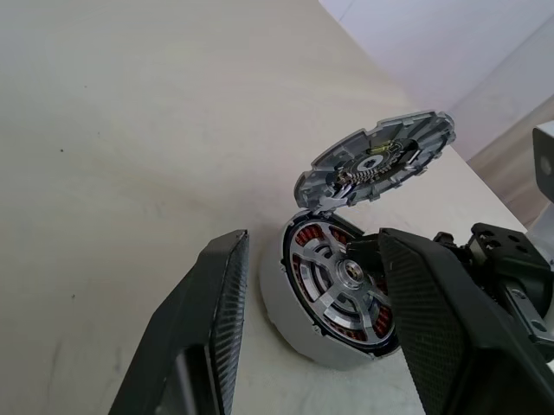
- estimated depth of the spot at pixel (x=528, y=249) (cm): 17.6
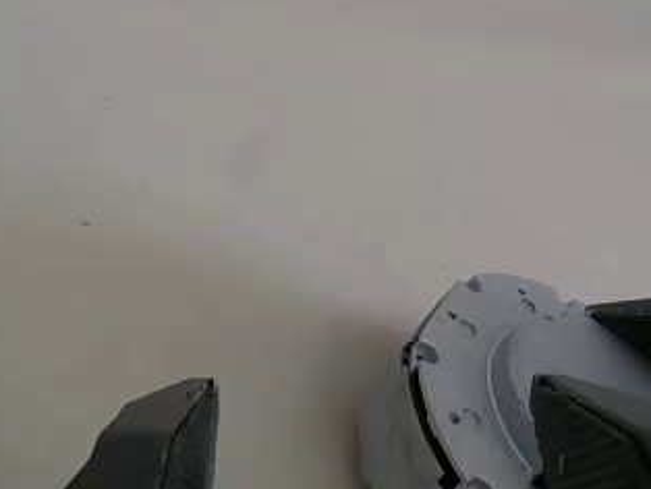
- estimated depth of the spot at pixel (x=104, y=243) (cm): 20.9
